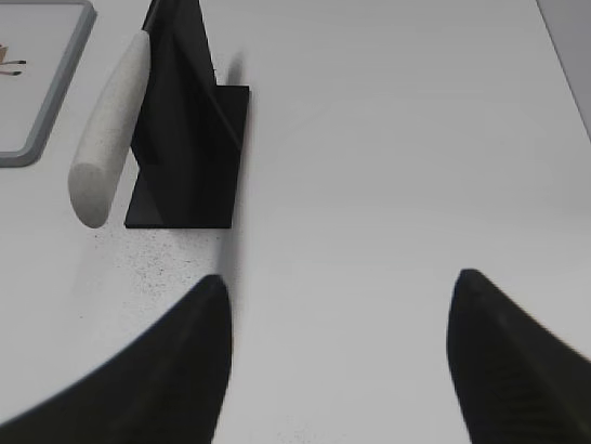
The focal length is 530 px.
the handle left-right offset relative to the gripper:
left: 11.0 cm
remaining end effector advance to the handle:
14.4 cm
